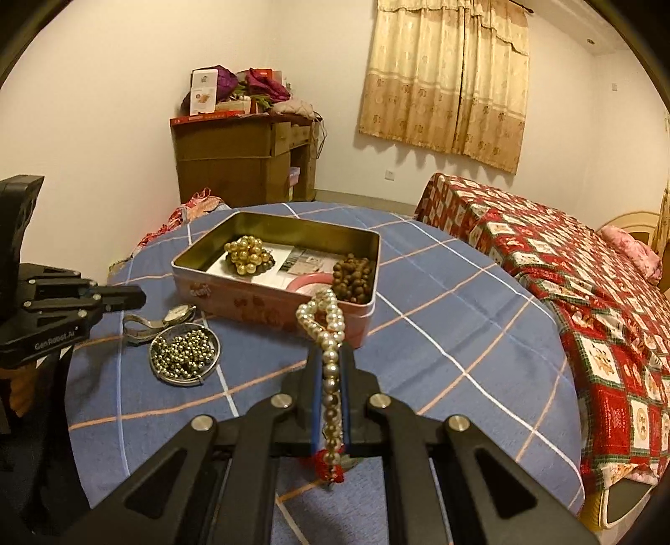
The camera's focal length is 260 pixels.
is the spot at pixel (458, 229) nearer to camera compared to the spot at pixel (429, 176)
Yes
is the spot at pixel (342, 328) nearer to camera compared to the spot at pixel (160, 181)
Yes
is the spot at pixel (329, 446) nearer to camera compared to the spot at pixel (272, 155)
Yes
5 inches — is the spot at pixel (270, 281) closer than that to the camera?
No
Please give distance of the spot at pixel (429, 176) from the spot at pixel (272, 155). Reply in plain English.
roughly 61.5 inches
